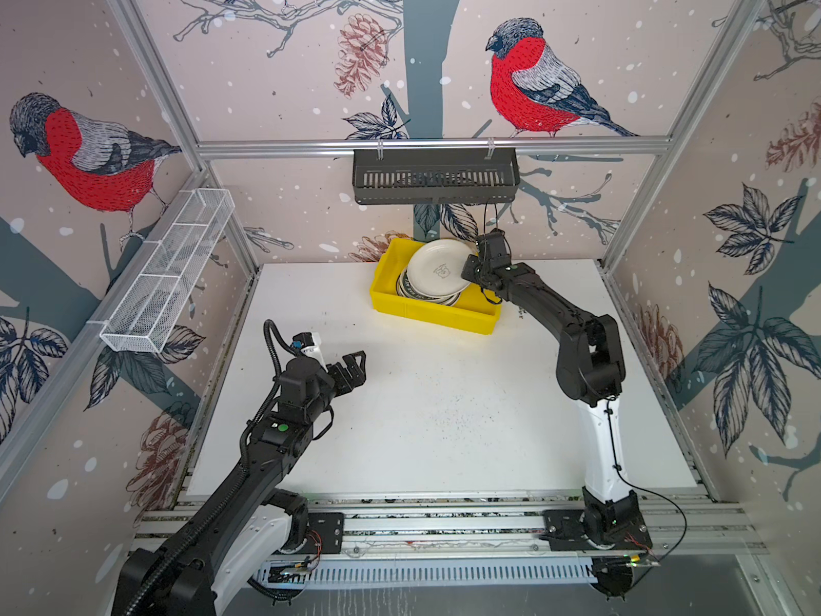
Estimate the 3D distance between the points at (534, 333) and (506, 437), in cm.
33.2
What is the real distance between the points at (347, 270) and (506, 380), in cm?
63.1
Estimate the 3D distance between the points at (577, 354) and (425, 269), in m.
0.588
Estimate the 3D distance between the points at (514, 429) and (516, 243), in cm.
61.4
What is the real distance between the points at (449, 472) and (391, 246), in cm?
66.9
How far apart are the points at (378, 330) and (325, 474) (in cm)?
41.3
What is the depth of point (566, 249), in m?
1.242
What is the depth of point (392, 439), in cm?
87.3
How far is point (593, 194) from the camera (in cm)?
110.7
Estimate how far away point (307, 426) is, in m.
0.621
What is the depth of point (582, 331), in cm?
59.6
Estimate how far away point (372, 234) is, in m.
1.215
